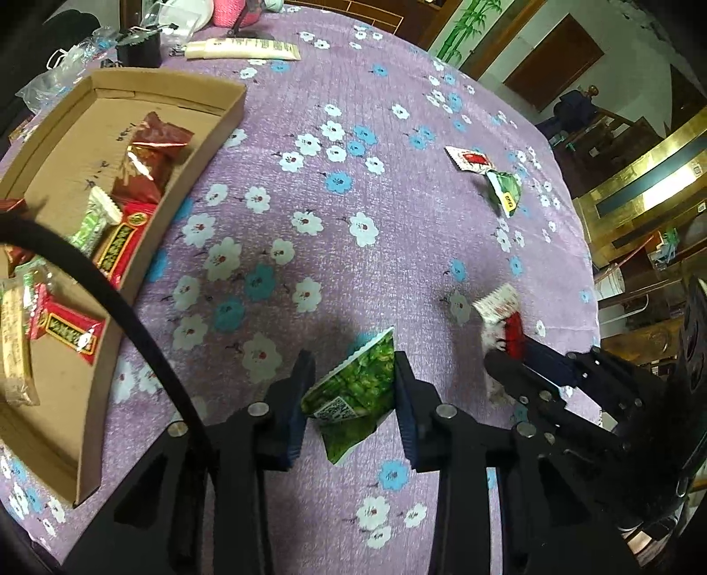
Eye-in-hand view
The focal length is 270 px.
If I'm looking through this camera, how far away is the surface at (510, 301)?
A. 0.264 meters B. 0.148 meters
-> B
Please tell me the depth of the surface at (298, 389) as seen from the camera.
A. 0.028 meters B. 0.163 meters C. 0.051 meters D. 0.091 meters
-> D
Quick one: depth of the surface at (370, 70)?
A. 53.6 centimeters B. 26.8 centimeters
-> B
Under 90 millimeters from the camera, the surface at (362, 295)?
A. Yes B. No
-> B
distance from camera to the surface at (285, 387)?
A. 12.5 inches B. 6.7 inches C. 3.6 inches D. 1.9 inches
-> C
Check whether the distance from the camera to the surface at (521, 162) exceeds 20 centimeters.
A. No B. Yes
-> B
